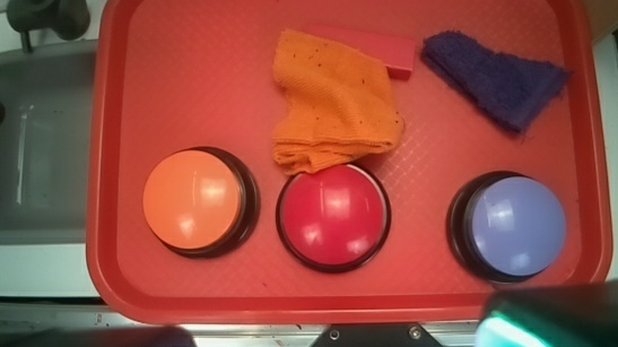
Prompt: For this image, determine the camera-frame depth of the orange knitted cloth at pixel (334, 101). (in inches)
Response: The depth is 10.2 in.

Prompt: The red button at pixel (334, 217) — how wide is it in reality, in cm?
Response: Best guess: 8.0 cm.

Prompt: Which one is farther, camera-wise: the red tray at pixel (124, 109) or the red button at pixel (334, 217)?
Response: The red tray.

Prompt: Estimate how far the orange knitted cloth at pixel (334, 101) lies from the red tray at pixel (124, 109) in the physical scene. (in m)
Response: Just about 0.183 m.

